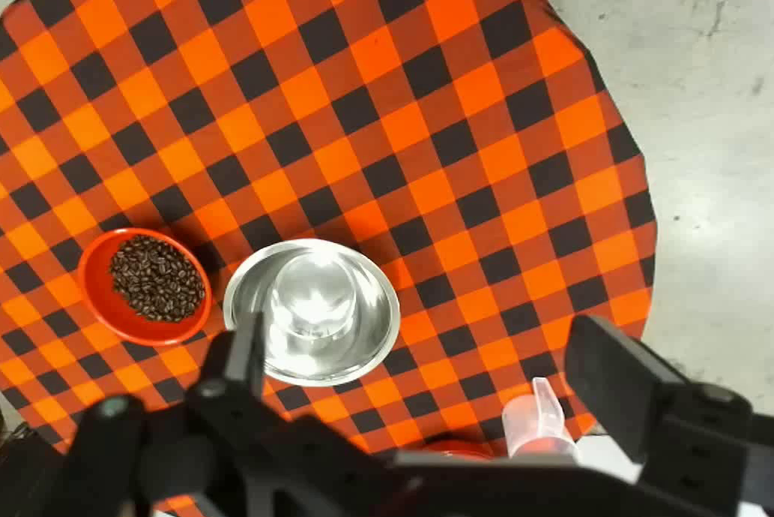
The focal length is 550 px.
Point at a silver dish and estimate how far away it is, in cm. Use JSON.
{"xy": [315, 300], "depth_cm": 68.6}
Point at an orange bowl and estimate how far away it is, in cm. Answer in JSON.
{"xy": [99, 278], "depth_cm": 67.5}
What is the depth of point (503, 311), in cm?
67.5
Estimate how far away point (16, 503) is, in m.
1.705
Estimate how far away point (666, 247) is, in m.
1.190
